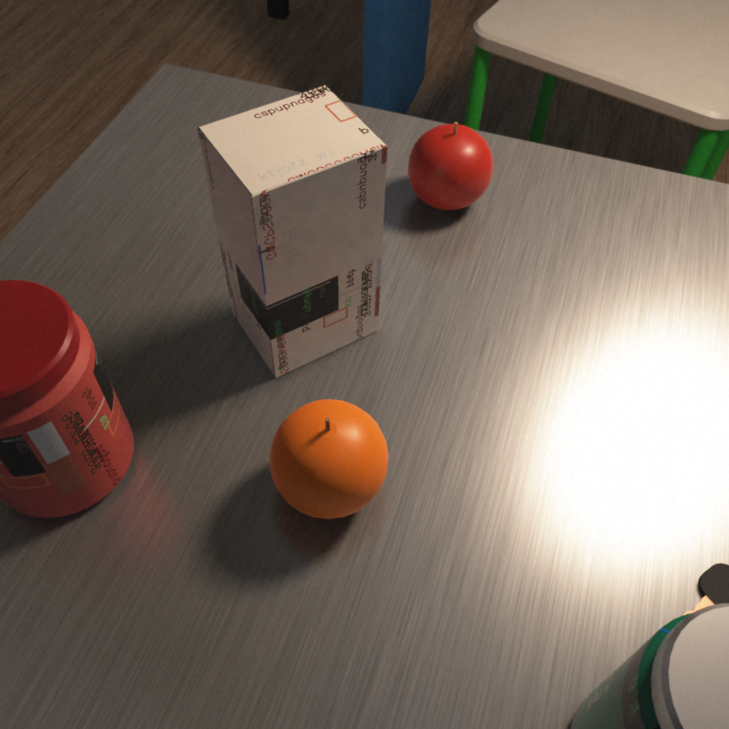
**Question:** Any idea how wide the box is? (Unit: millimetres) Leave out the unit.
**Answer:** 109

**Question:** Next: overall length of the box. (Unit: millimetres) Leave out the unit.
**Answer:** 171

